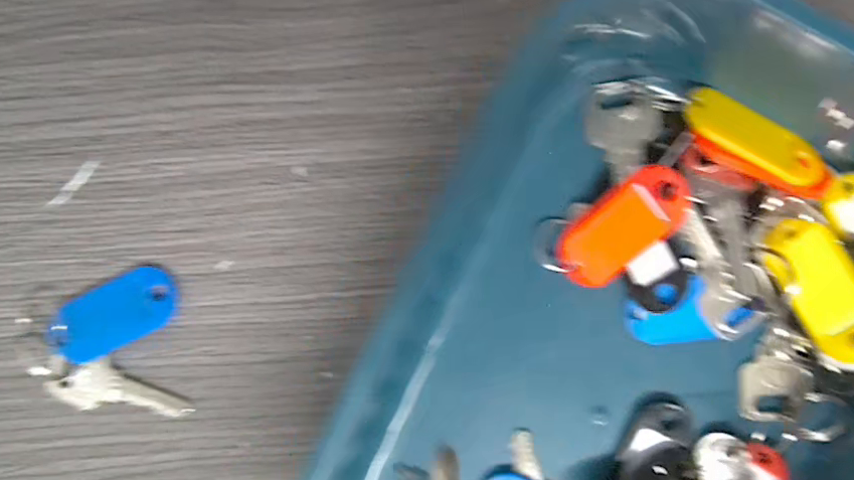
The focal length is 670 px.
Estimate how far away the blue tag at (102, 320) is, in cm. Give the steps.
Physical size ~ 5.1 cm
Opposite edges: (49, 347), (175, 284)
Size in the image = sqrt((175 - 49)**2 + (347 - 284)**2) = 141 px
Depth = focal length * physical size / size in the image = 670 * 5.1 / 141 = 24.2 cm
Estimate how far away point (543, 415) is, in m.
0.24
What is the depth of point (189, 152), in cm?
24.5
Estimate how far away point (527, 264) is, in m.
0.24
